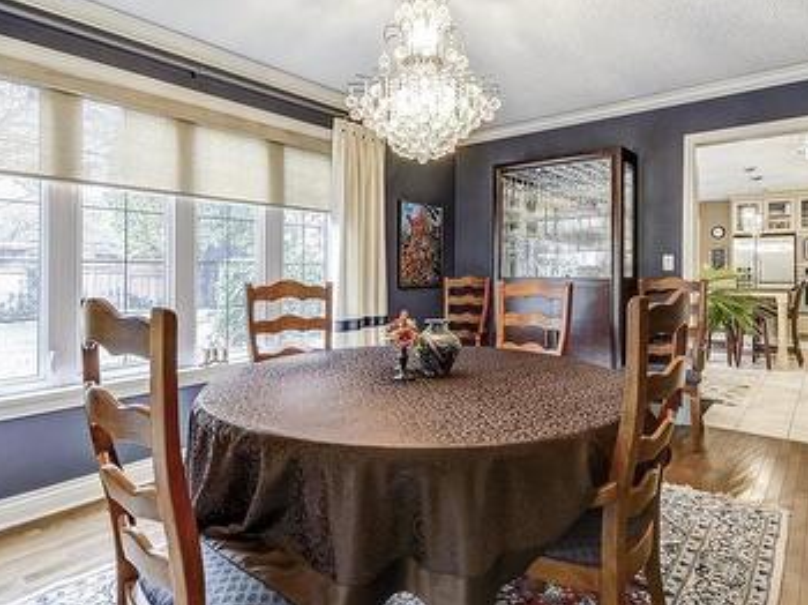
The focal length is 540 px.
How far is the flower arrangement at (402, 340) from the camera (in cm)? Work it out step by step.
Edge pixels: (402, 309), (402, 380)
True span ~ 22.0 cm
Span in the image = 380 - 309 = 71 px
Distance from the camera = focal length * true span / span in the image = 540 * 22.0 / 71 = 167.3 cm
